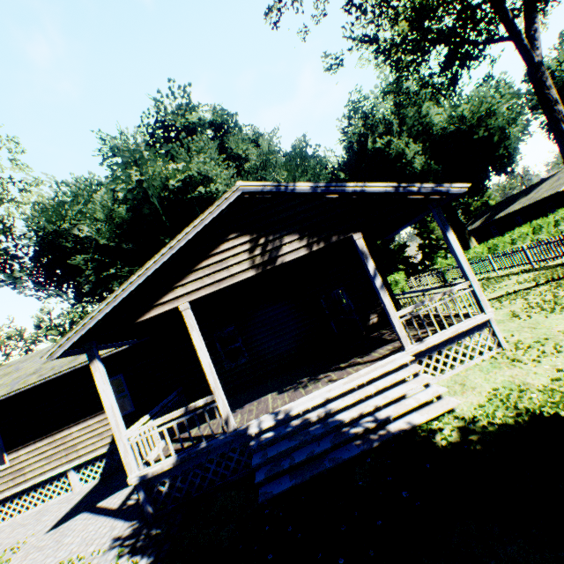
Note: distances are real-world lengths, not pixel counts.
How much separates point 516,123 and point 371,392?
3378 cm

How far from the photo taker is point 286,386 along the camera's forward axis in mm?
9305

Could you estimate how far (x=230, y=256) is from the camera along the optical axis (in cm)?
750

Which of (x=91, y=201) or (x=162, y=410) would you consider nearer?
(x=162, y=410)

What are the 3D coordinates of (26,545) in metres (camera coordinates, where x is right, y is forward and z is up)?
(-7.39, 8.17, -7.62)

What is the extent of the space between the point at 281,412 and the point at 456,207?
50483 millimetres

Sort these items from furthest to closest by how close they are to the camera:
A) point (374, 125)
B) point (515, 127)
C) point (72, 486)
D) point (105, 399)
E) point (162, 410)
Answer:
point (374, 125) → point (515, 127) → point (72, 486) → point (162, 410) → point (105, 399)

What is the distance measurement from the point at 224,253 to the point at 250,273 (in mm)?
890

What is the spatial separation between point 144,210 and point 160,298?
52.0 feet

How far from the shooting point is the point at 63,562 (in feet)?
21.0

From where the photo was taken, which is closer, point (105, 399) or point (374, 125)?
point (105, 399)

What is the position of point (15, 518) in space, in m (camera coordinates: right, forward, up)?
(-10.22, 10.81, -9.07)

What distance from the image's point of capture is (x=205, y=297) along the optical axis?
7738 mm

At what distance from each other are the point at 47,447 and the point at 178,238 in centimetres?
1102

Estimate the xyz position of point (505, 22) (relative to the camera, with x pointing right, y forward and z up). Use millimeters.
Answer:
(8751, 11047, 10167)

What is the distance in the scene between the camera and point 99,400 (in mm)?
11469

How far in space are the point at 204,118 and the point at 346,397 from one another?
30.4 meters

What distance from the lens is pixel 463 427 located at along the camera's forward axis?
521 centimetres

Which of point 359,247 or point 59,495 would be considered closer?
point 359,247

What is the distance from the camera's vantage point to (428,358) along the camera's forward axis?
9.34 metres

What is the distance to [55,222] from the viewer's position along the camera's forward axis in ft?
60.2

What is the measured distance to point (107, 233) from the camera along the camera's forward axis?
18.8 meters

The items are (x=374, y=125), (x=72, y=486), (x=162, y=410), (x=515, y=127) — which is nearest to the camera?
(x=162, y=410)
